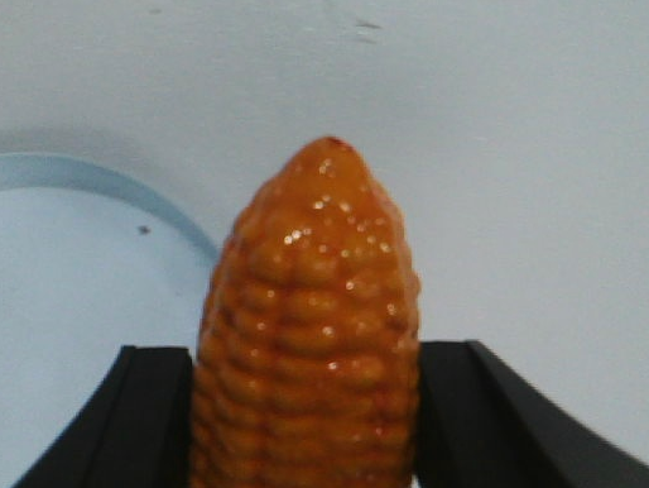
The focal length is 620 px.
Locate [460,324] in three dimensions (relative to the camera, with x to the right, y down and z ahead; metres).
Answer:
(0.058, 0.034, 0.270)

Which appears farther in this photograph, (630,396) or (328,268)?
(630,396)

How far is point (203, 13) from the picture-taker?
260 millimetres

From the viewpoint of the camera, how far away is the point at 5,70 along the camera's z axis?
25.5 centimetres

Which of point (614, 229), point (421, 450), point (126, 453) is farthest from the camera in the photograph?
point (614, 229)

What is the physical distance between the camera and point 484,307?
0.889 feet

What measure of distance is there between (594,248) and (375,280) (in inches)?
8.03

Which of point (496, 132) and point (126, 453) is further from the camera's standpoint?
point (496, 132)

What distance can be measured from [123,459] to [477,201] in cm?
21.3

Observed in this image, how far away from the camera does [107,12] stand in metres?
0.258

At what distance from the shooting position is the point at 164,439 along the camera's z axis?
89mm

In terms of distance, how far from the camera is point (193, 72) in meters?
0.260

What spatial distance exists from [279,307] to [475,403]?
34 mm

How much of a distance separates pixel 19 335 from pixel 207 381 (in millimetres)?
190

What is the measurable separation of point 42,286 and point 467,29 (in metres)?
0.210

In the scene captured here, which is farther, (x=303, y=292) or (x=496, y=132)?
(x=496, y=132)

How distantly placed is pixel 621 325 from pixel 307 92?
166mm

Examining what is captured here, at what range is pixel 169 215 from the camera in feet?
0.844

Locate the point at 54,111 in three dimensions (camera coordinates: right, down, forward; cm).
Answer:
(-11.4, -5.6, 25.7)

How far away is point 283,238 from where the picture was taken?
0.096 m

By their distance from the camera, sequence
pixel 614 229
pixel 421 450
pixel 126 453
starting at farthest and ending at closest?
pixel 614 229 > pixel 421 450 > pixel 126 453

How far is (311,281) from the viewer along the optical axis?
9.5cm

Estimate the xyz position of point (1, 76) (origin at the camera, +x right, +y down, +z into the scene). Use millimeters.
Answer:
(-136, -70, 255)
